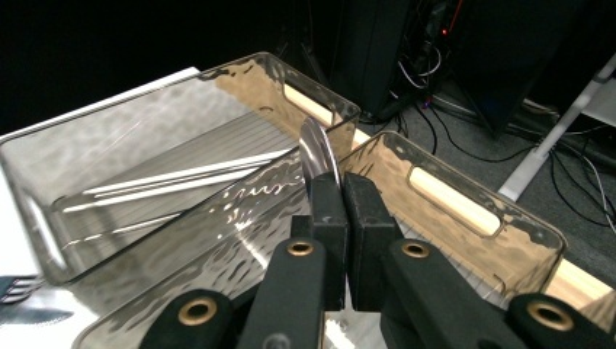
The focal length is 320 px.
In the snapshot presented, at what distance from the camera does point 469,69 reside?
147.9 centimetres

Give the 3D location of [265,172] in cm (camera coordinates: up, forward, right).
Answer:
(0.2, 24.0, -3.2)

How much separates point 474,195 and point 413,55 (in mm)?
1383

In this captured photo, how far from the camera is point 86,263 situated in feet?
0.839

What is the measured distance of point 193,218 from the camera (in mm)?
211

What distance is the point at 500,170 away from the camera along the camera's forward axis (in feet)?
4.334

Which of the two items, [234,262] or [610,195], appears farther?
[610,195]

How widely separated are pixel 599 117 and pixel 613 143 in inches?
15.84

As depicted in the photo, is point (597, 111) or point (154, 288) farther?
point (597, 111)

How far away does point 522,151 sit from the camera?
1.405 meters

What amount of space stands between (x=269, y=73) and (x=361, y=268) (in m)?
0.342

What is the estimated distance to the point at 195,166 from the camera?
1.109ft

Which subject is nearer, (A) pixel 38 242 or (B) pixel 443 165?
(A) pixel 38 242

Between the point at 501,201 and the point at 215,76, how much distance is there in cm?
29.5

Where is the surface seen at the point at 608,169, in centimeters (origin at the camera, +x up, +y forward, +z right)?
(2.2, 133.3, 127.5)

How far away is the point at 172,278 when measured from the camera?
0.590 feet

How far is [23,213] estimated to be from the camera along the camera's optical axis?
0.203m
